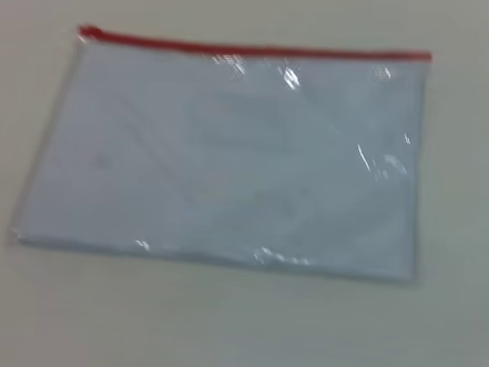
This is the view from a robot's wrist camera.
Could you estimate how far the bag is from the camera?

Around 57.0 cm

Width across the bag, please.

Around 31.3 cm

